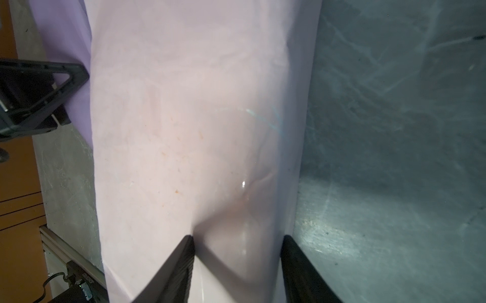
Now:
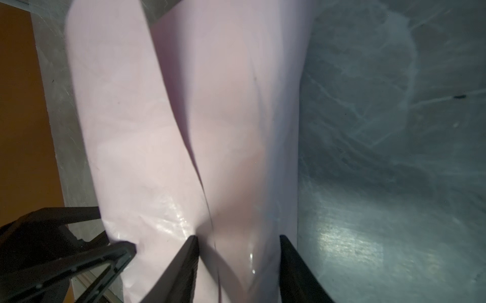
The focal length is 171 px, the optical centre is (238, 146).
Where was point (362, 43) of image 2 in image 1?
out of view
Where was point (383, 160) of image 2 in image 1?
[392, 107]
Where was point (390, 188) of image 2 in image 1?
[396, 136]
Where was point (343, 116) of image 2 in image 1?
[356, 62]
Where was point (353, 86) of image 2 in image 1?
[370, 29]
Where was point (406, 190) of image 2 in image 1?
[412, 138]
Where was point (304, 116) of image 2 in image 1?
[315, 63]
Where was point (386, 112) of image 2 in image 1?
[402, 57]
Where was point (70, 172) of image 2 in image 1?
[44, 136]
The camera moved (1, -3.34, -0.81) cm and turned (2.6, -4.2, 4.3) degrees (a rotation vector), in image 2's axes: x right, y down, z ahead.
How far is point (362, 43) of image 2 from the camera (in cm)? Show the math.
In image 1: out of view, so can't triangulate
Depth: about 10.6 cm
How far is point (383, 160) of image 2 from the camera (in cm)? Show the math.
In image 1: (392, 107)
Lens distortion: small
Corrected for the turn = (392, 107) rotated by (-2.6, 4.2, -4.3) degrees = (411, 100)
Disparity in y = 100 - 160 = -60 px
Pixels from centre = 100 - 146 = -46 px
Depth = (focal length * move down - pixels from centre * move ahead) / disparity = (171 * (-3.34) - (-46) * (-0.81)) / (-60) = (-571.14 - 37.26) / (-60) = -608.4 / (-60) = 10.1 cm
